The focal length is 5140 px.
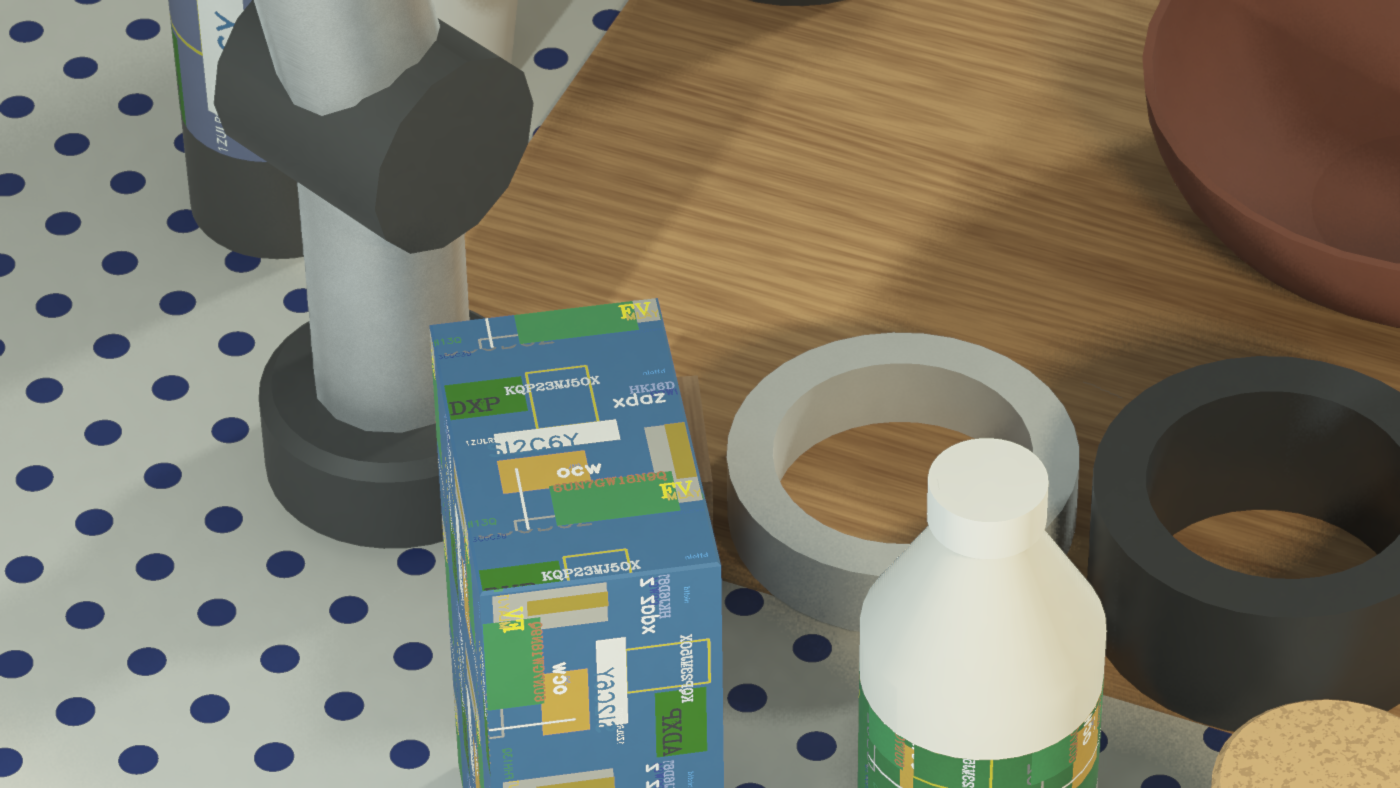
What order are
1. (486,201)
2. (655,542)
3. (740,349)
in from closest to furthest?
(655,542)
(486,201)
(740,349)

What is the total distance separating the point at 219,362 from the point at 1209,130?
0.317m

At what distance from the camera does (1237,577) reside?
142.7 cm

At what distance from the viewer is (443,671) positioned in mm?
1473

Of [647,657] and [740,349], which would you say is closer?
[647,657]

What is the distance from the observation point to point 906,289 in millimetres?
1587

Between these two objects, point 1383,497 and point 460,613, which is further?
point 1383,497

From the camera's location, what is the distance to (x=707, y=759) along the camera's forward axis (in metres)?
1.313

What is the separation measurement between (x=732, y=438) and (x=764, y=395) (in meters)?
0.021

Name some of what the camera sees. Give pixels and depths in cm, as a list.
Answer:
- box [576, 554]: 126.8 cm

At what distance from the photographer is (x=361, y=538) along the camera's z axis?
1.500 meters

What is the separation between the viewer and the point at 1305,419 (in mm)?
1487

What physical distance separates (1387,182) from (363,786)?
1.301 ft

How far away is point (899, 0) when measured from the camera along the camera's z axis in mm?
1690

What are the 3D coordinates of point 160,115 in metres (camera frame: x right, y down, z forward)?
(-0.173, -0.090, 1.653)

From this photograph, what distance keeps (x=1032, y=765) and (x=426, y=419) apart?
0.259m

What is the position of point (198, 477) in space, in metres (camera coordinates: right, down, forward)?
(-0.149, 0.025, 1.532)

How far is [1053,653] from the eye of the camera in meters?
1.297
